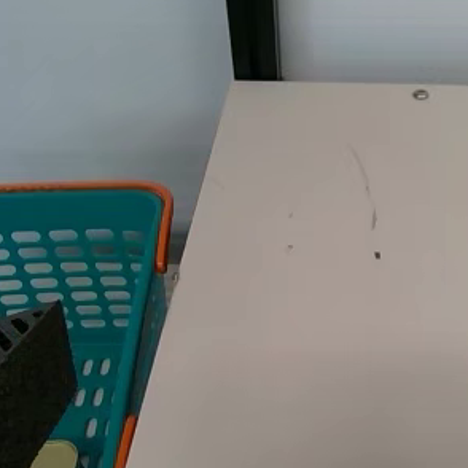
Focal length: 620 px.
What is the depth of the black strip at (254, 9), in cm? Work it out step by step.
Actual size ≈ 4.0 cm
Opposite edges: (226, 11), (274, 8)
Size in the image = √((274 - 226)² + (11 - 8)²) = 48 px
Distance from the camera = focal length × actual size / size in the image = 620 × 4.0 / 48 = 51.7 cm
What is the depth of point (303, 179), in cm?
46.6
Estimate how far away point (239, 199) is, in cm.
45.0
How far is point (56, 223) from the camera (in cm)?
55.4
